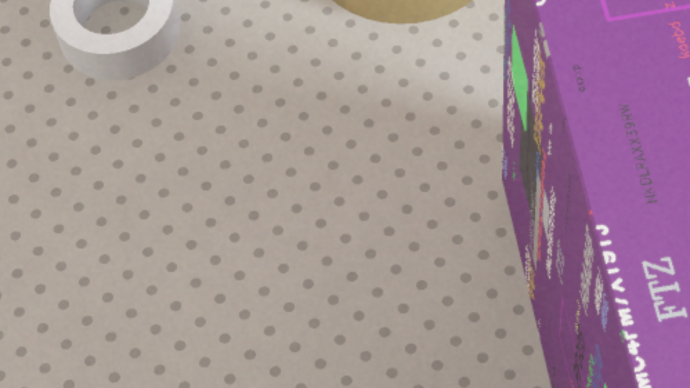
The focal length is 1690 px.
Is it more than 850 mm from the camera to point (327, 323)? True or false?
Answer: False.
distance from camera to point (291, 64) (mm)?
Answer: 701 mm.
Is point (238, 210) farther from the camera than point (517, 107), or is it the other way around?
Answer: Point (238, 210).
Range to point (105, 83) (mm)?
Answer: 703 mm.
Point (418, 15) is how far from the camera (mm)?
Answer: 703 mm.
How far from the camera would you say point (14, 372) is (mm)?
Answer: 638 mm.
